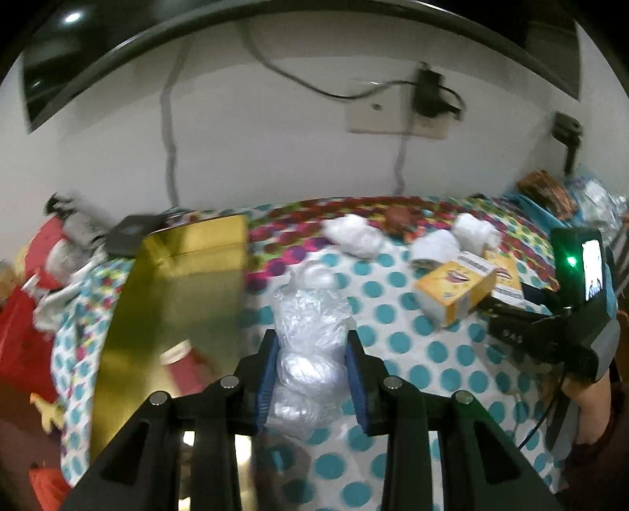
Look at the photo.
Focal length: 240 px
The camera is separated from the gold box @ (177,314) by 24.5 centimeters.
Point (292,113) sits 29.1 centimeters from the camera.
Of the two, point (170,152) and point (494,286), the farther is point (170,152).
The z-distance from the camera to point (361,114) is 29.2 centimeters.
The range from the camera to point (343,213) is 36.2 centimeters.
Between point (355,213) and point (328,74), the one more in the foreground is point (328,74).
